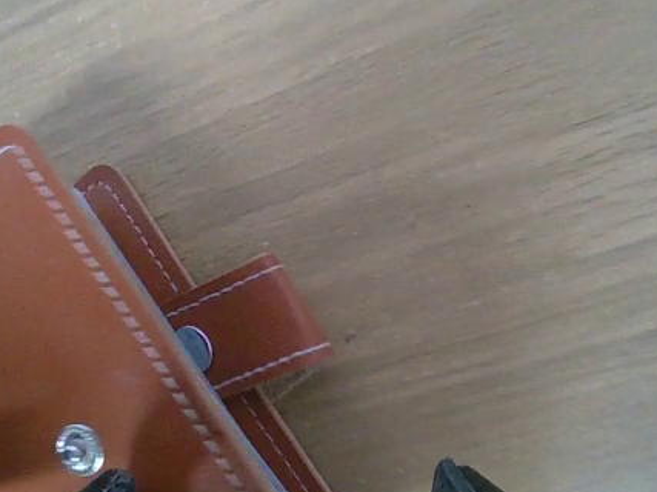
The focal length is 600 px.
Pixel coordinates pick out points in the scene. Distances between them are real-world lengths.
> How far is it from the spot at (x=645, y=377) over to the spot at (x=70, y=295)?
0.099m
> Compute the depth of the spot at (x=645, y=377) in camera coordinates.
0.107m
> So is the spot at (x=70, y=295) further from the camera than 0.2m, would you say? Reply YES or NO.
NO
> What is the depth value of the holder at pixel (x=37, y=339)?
0.097m
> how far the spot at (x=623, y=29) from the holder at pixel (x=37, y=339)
0.115m
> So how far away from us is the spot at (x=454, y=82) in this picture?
0.117m
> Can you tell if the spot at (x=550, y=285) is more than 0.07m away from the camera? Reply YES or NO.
YES
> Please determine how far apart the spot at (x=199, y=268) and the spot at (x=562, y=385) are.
0.073m
